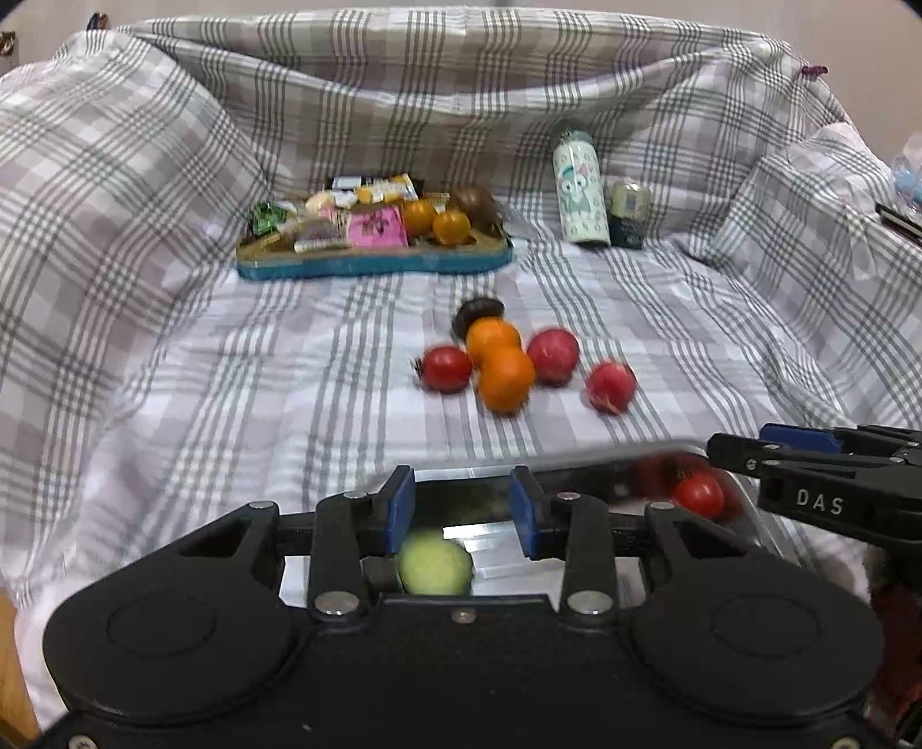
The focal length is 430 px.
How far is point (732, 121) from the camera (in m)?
0.449
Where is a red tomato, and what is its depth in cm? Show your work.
Pixel: (443, 367)
Edges: (422, 381), (469, 357)
Span in the image = √((469 − 422)² + (381 − 357)²) = 53 px
Physical span ≈ 3.6 cm
Depth = focal length × physical span ÷ span in the image = 430 × 3.6 ÷ 53 = 29.2 cm
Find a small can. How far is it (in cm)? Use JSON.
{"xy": [628, 201], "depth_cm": 52.5}
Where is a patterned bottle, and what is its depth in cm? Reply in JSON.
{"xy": [584, 216], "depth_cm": 51.4}
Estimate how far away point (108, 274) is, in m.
0.276
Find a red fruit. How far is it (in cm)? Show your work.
Pixel: (552, 350)
Edges: (545, 330), (566, 381)
Span in the image = √((566 − 545)² + (381 − 330)²) = 55 px
Physical span ≈ 4.0 cm
Depth = focal length × physical span ÷ span in the image = 430 × 4.0 ÷ 55 = 31.3 cm
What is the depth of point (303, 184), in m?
0.537
